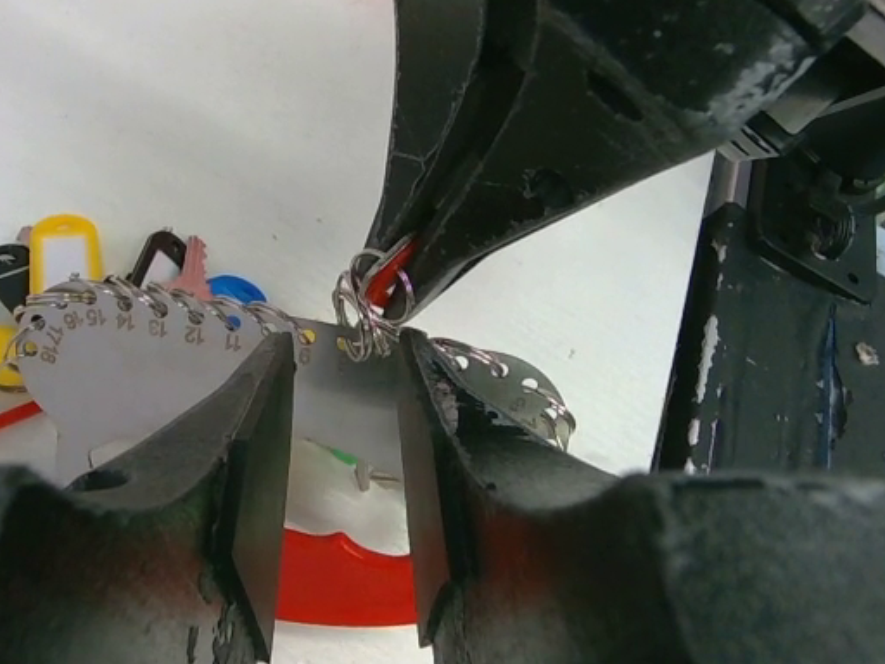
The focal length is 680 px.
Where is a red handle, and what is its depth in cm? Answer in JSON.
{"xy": [337, 585], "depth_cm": 18.4}
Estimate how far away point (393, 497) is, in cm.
22.6
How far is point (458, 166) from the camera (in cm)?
11.8
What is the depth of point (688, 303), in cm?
31.0
